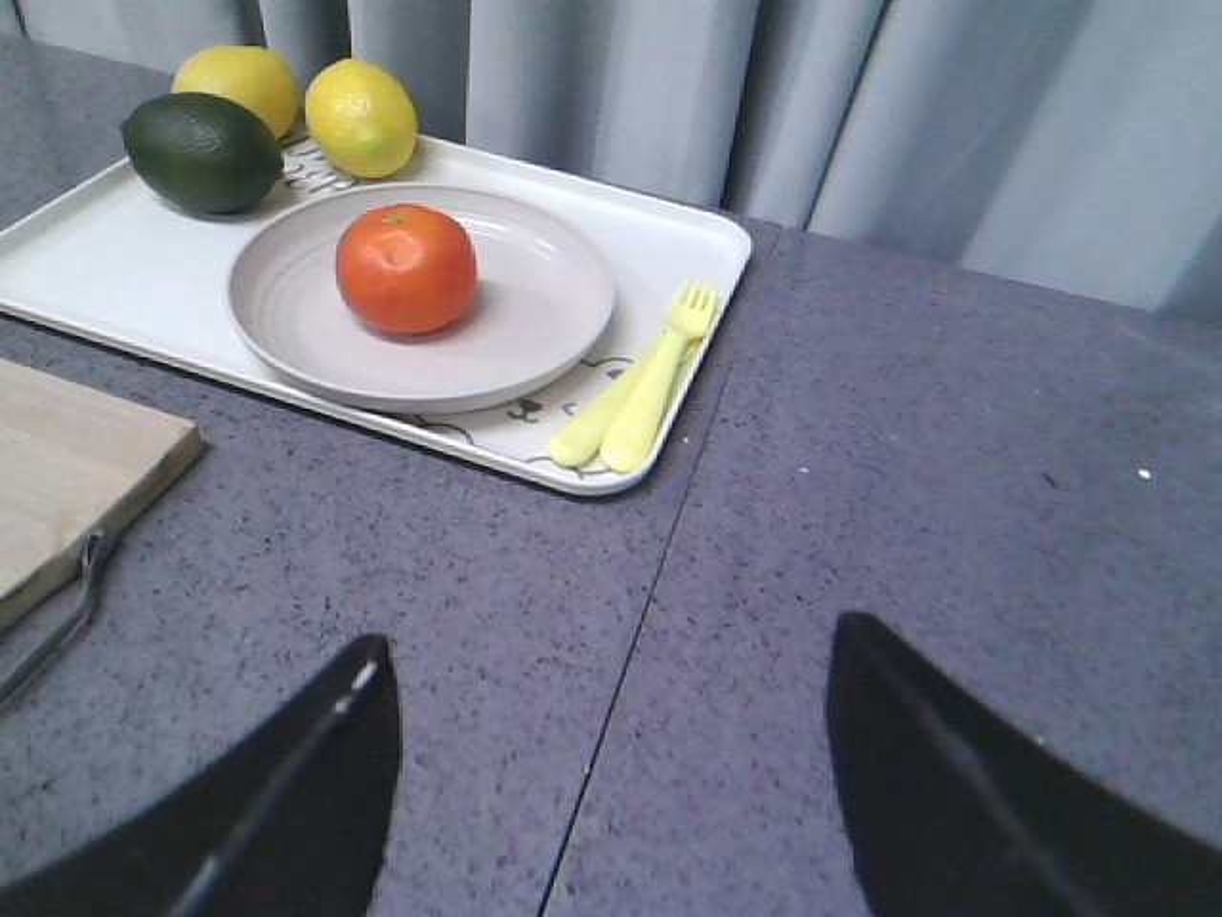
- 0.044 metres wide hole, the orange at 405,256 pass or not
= No.
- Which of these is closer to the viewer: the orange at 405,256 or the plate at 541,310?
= orange
